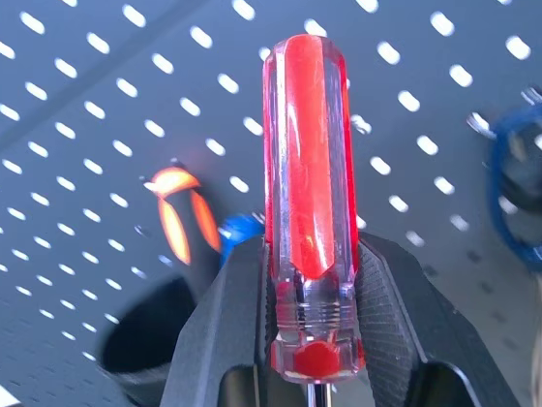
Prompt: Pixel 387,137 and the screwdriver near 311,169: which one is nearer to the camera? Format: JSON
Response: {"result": "screwdriver near 311,169"}

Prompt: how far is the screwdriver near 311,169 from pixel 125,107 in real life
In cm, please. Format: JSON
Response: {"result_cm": 13.7}

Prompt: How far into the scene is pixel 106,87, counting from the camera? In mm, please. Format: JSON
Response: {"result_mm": 191}

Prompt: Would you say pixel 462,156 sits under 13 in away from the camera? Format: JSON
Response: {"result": true}

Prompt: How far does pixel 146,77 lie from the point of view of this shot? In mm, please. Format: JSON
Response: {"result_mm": 185}

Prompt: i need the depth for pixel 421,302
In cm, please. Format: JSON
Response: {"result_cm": 6.6}

